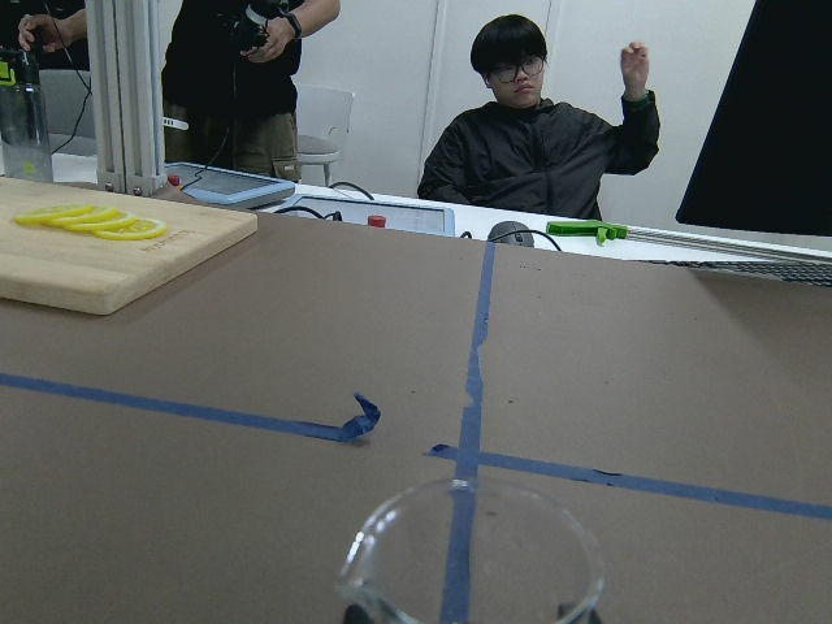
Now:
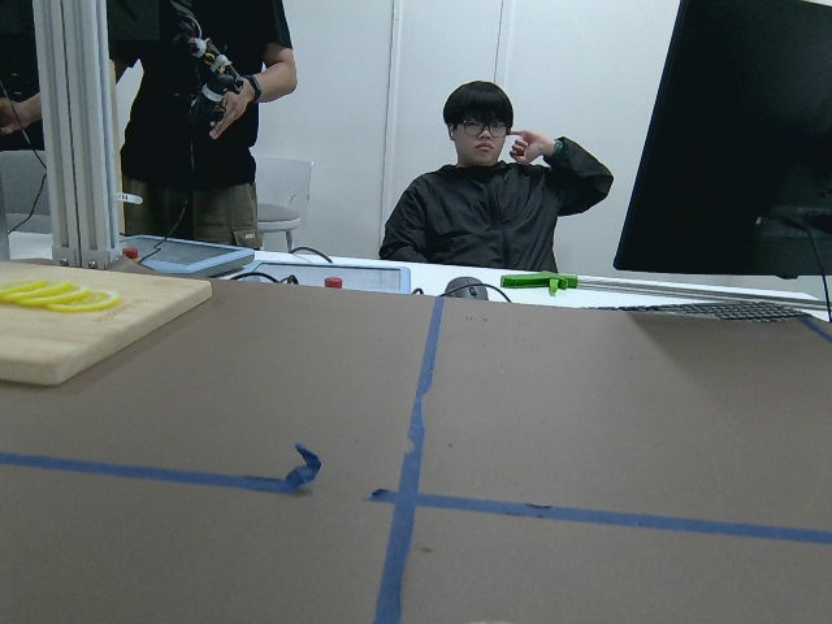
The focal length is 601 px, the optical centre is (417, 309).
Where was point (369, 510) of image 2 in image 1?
[431, 466]
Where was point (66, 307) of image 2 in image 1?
[114, 234]
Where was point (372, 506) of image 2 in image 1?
[433, 462]
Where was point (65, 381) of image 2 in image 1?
[115, 311]
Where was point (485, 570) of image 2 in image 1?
[555, 538]
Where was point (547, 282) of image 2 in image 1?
[595, 231]
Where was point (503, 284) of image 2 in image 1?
[549, 230]
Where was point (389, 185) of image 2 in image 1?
[431, 120]
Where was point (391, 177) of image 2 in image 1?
[434, 112]
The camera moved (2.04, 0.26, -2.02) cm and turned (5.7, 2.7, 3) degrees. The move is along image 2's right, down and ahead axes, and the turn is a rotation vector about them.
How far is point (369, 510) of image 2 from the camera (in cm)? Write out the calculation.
Same point in image 1: (431, 466)
Lens distortion: small
With the camera's turn undone = (431, 466) rotated by (-5.7, -2.7, -3) degrees = (413, 531)
Parallax in x = 413 - 369 = 44 px
Pixels from centre = 413 - 417 = -4 px
Depth = (focal length * move right - pixels from centre * move ahead) / parallax = (601 * 2.04 - (-4) * (-2.02)) / 44 = (1226.04 - 8.08) / 44 = 1217.96 / 44 = 27.7 cm
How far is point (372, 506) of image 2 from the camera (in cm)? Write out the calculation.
Same point in image 1: (433, 462)
Lens distortion: small
With the camera's turn undone = (433, 462) rotated by (-5.7, -2.7, -3) degrees = (415, 527)
Parallax in x = 415 - 372 = 43 px
Pixels from centre = 415 - 417 = -2 px
Depth = (focal length * move right - pixels from centre * move ahead) / parallax = (601 * 2.04 - (-2) * (-2.02)) / 43 = (1226.04 - 4.04) / 43 = 1222 / 43 = 28.4 cm
